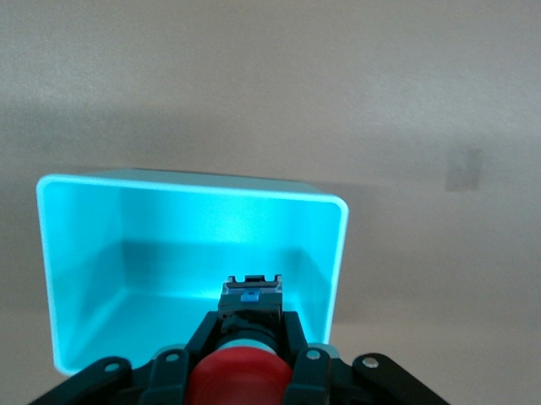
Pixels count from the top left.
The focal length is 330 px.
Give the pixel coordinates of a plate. No plate visible
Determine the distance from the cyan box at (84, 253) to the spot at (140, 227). Roughly 1.8 inches
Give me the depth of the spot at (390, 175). Roughly 9.0 inches
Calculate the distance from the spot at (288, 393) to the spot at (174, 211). Roughly 6.5 inches
